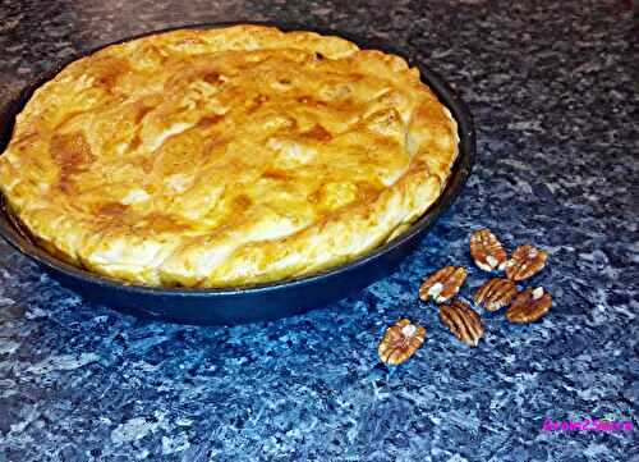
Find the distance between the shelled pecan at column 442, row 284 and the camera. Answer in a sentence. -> The camera sees the shelled pecan at column 442, row 284 at a depth of 0.647 m.
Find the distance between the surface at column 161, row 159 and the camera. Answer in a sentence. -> The camera sees the surface at column 161, row 159 at a depth of 0.669 m.
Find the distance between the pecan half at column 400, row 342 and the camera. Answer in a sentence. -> The camera sees the pecan half at column 400, row 342 at a depth of 0.614 m.
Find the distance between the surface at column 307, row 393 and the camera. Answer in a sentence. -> The camera sees the surface at column 307, row 393 at a depth of 0.596 m.
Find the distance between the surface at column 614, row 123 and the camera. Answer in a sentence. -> The camera sees the surface at column 614, row 123 at a depth of 0.789 m.
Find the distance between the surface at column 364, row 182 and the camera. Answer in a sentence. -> The camera sees the surface at column 364, row 182 at a depth of 0.642 m.
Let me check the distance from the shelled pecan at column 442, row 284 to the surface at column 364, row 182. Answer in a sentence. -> The 3D distance between the shelled pecan at column 442, row 284 and the surface at column 364, row 182 comes to 0.074 m.
